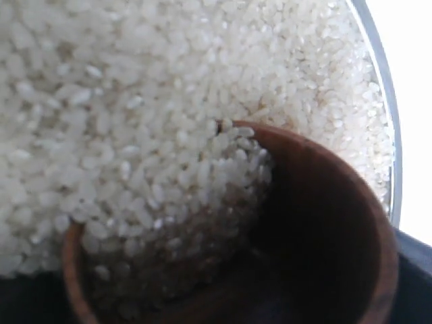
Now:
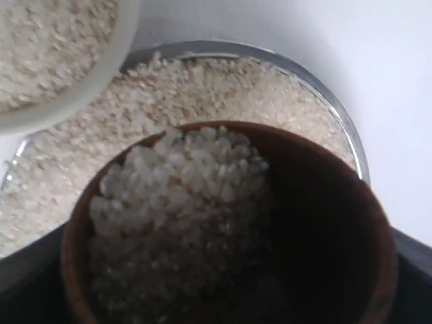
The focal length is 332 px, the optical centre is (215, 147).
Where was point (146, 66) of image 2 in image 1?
out of view
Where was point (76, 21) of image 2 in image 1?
out of view
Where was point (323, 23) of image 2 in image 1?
out of view
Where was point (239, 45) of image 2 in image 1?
out of view
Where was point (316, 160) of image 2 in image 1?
on the gripper
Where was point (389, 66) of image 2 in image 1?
out of view
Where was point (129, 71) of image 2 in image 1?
out of view
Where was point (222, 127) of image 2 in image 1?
moved
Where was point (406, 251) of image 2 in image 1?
on the gripper
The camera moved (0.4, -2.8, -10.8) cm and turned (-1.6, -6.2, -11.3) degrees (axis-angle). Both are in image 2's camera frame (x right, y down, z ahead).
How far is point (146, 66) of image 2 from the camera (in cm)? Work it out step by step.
Same point in image 1: out of view, so can't triangulate
Depth by eye ≈ 16.9 cm
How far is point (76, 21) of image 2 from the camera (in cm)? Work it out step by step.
Same point in image 1: out of view, so can't triangulate
Depth by eye ≈ 14.7 cm
